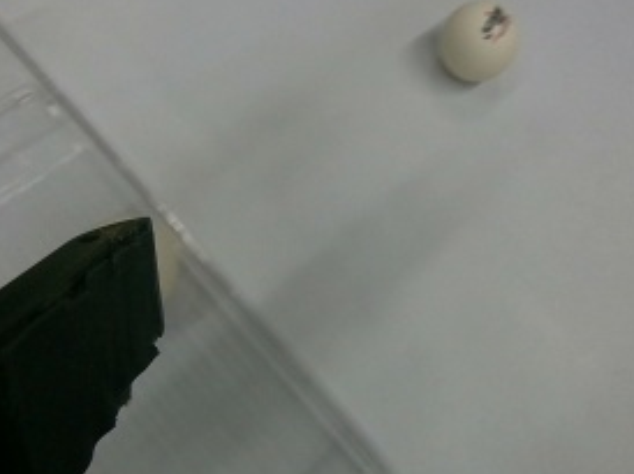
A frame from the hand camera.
The white ball near (477, 38) appears at a camera distance of 0.24 m.
A gripper closing on the white ball near (477, 38) needs an opening of about 0.04 m.
